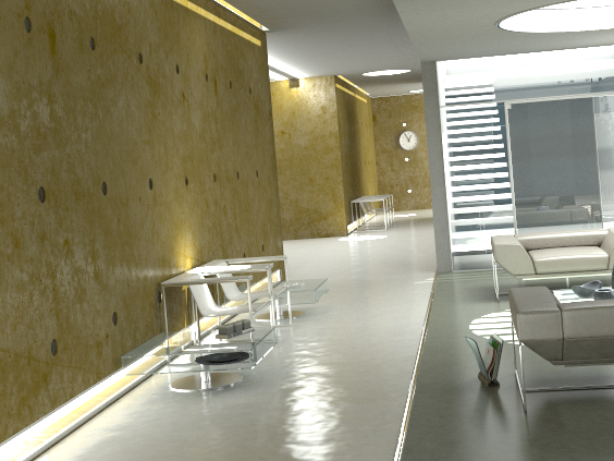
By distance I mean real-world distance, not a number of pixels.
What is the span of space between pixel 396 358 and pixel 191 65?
11.5ft

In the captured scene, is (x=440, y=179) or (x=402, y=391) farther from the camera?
(x=440, y=179)

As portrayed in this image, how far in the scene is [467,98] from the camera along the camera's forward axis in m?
12.2

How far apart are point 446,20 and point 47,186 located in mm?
4252

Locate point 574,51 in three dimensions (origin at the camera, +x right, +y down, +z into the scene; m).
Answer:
(3.35, -2.23, 11.90)

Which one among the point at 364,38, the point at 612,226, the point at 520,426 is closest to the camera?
the point at 520,426

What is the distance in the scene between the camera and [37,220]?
564 cm

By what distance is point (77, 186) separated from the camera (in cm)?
624

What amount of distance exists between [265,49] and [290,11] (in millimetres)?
1558

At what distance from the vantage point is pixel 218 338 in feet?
23.2

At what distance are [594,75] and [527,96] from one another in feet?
2.84

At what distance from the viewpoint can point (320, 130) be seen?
1967cm

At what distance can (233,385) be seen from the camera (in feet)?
22.6

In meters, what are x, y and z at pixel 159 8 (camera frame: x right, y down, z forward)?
(-1.26, -1.90, 8.18)

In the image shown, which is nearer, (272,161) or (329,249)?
(272,161)

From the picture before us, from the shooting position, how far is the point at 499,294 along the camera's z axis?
1005 centimetres

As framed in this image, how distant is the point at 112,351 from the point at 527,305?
112 inches

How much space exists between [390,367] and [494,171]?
573 centimetres

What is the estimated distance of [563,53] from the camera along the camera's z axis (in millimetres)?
11924

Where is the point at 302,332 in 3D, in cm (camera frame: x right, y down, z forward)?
(-4, 92, 878)

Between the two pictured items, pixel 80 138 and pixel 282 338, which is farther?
pixel 282 338

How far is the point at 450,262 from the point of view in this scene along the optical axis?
12.4 m

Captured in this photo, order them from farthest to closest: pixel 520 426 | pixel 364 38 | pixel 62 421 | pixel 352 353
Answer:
pixel 364 38 → pixel 352 353 → pixel 62 421 → pixel 520 426
